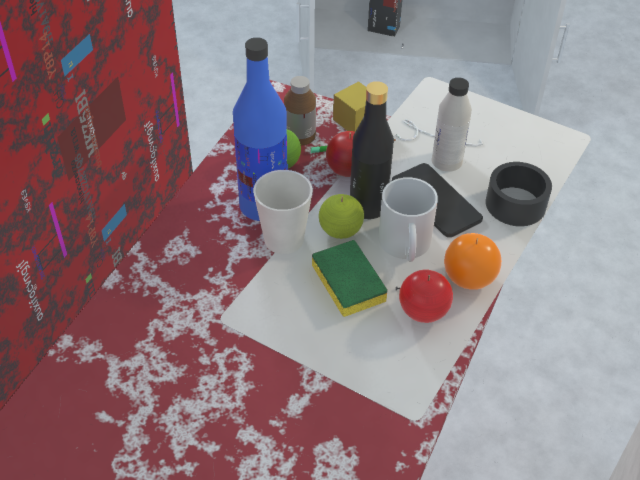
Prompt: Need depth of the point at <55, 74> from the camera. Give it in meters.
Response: 1.38 meters.

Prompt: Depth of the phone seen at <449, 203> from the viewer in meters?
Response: 1.43 meters.

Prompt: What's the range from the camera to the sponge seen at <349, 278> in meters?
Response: 1.30 meters.

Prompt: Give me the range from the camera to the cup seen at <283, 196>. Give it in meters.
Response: 1.36 meters.

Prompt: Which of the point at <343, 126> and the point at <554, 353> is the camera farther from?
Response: The point at <554, 353>.

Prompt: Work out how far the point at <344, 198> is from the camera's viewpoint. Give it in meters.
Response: 1.36 meters.

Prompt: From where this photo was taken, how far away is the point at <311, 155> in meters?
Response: 1.51 meters.

